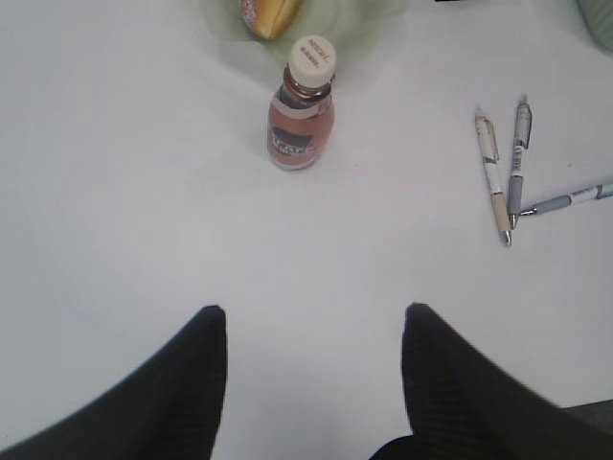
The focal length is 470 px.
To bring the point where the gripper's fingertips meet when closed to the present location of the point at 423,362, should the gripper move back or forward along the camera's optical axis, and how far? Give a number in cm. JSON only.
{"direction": "back", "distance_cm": 1.9}

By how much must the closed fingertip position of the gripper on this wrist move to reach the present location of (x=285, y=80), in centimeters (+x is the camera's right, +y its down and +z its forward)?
(-1.8, -12.9, 22.2)

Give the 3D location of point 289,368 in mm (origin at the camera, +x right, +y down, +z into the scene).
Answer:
(-16, 140, 430)

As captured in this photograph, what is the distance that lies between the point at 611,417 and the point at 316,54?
1.474 ft

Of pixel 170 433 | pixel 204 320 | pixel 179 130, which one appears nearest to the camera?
pixel 170 433

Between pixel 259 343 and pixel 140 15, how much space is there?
355 millimetres

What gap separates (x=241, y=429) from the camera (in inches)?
16.33

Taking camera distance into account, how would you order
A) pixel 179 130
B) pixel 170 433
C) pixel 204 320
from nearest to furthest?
1. pixel 170 433
2. pixel 204 320
3. pixel 179 130

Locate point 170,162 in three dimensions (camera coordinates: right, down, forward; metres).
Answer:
(-0.134, -0.051, 0.462)

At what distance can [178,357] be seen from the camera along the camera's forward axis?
0.297 feet

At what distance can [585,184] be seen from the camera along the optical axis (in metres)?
0.500

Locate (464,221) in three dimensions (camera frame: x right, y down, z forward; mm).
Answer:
(159, 7, 478)

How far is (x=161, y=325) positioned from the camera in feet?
1.403

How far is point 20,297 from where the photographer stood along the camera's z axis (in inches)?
16.59

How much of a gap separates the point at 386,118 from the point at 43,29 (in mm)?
361

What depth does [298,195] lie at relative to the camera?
467 mm

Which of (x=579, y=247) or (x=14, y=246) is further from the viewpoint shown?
(x=579, y=247)

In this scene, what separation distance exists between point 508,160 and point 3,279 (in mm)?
501

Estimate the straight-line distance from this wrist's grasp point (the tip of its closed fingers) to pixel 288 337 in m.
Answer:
0.327

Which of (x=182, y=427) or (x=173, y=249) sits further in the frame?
(x=173, y=249)

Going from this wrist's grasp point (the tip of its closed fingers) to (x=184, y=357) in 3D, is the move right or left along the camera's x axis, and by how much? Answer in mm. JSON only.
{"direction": "left", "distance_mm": 26}

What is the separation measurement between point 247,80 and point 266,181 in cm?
11.1

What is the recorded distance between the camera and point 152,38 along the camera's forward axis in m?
0.490

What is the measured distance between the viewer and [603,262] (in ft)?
1.582

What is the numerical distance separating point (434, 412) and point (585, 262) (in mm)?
462

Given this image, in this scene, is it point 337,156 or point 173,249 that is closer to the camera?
point 173,249

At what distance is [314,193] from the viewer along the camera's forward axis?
0.470 metres
